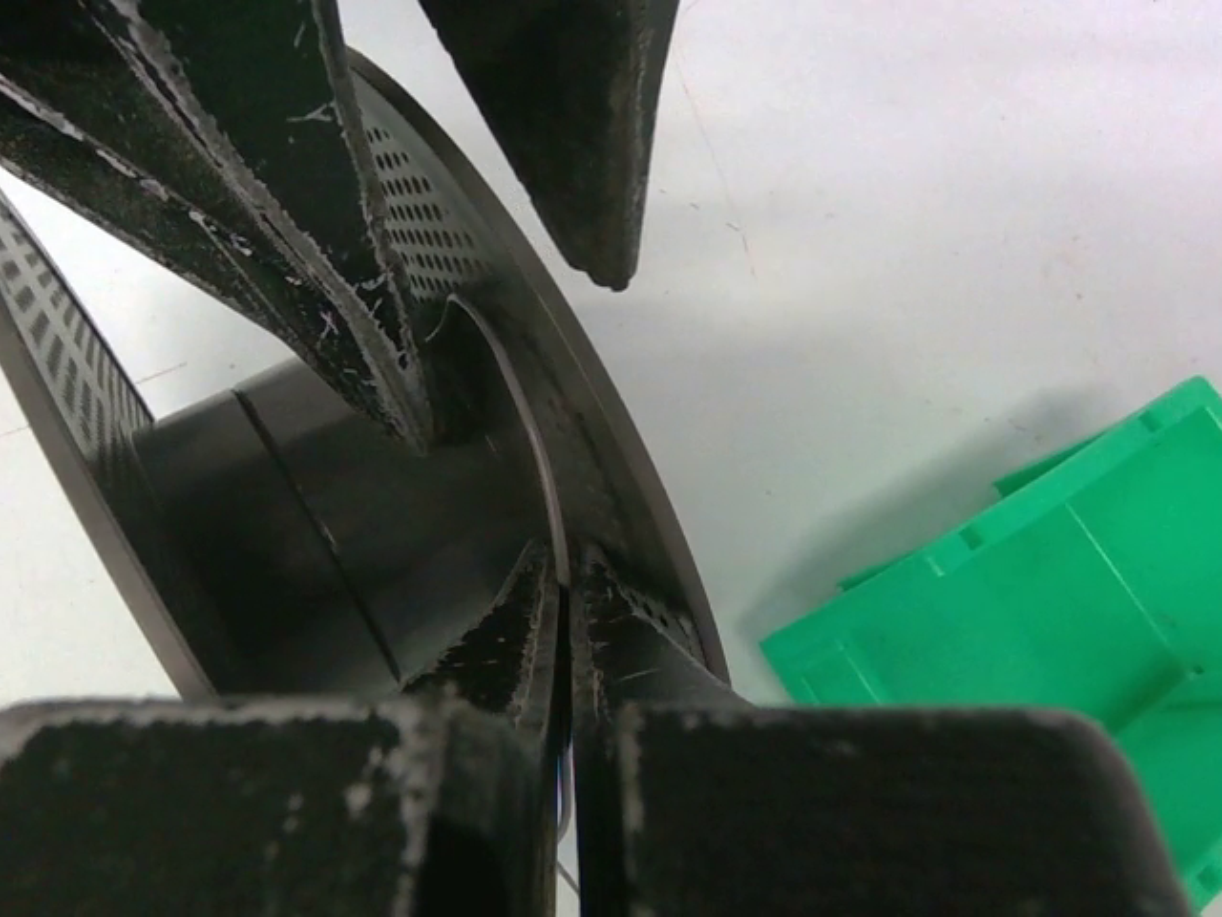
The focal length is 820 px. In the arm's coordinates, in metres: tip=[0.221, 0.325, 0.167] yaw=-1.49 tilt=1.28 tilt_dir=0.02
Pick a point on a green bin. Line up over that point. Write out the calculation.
Green bin: at (1142, 597)
Going straight down, the gripper lands at: (565, 556)
Error right in the image ~ 0.273 m
Error up in the image ~ 0.037 m (measured parallel to the ground, though from here the point appears below the landing spot)
Image right, in the arm's axes = (cos(yaw), sin(yaw)) = (cos(-1.49), sin(-1.49)) = (0.081, -0.997)
Image up, in the arm's axes = (-sin(yaw), cos(yaw)) = (0.997, 0.081)
Move = error right * image right + error up * image up = 0.273 * (0.081, -0.997) + 0.037 * (0.997, 0.081) = (0.059, -0.269) m
Target = tip + move = (0.221, 0.325) + (0.059, -0.269) = (0.280, 0.056) m
Distance to move = sqrt(0.059**2 + (-0.269)**2) = 0.275 m
Already lined up (within 0.02 m)? 0.275 >= 0.02, so no
